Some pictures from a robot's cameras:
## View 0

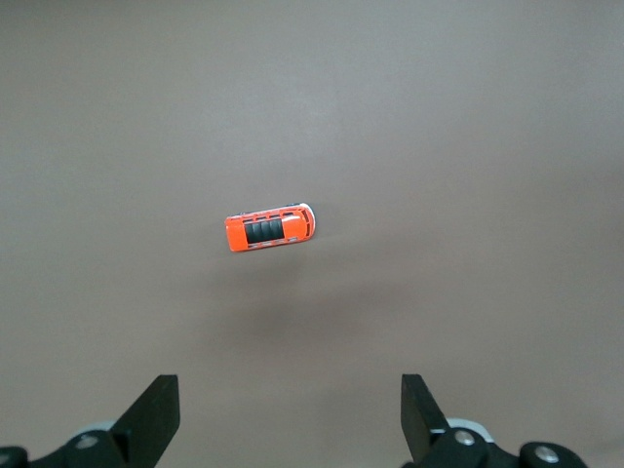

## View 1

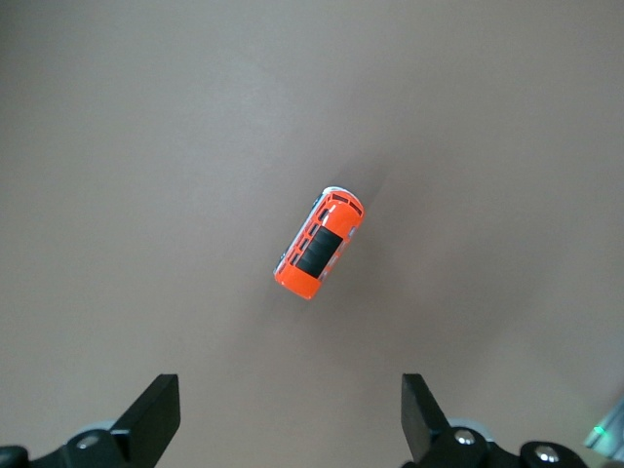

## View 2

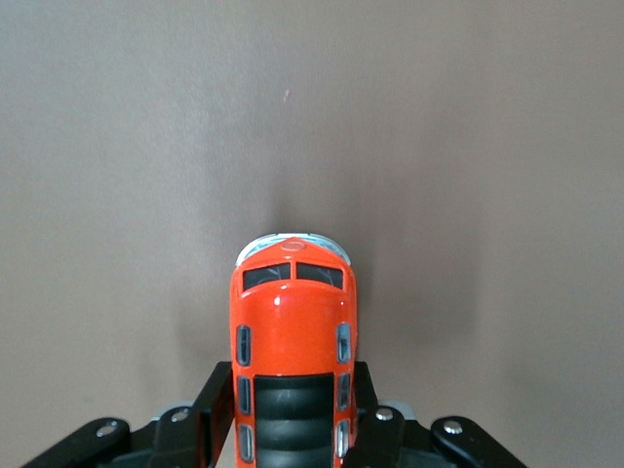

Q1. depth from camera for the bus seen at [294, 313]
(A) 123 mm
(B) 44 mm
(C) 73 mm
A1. A

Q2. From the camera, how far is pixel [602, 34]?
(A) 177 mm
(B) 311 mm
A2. A

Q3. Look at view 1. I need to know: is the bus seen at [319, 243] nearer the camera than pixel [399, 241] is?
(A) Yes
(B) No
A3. A

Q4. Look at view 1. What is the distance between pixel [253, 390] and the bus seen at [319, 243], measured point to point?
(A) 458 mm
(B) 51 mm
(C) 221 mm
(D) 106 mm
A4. C

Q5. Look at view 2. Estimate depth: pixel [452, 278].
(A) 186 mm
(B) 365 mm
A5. A

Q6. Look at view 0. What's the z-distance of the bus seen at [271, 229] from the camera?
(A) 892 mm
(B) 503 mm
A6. B

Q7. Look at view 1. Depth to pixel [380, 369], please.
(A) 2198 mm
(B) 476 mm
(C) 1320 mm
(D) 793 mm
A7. B

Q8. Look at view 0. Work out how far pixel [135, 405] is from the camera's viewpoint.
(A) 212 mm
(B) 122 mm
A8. B

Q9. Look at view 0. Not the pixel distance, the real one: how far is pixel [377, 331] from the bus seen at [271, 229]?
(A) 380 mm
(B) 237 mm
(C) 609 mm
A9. B

